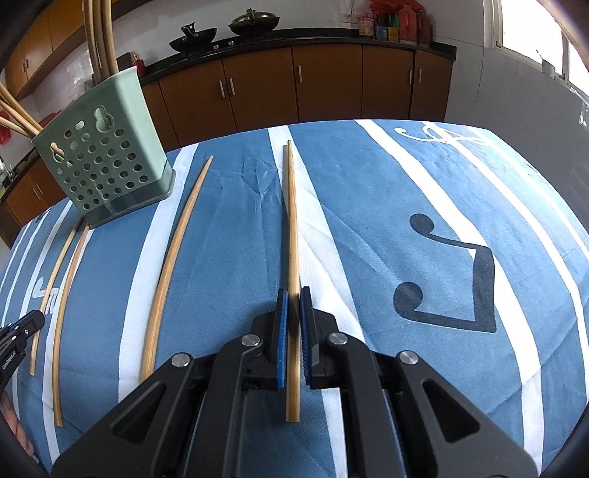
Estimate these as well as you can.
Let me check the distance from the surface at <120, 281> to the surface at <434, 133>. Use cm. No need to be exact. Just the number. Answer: 44
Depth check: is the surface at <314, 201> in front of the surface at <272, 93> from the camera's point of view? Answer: Yes
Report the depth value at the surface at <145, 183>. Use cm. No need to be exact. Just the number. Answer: 19
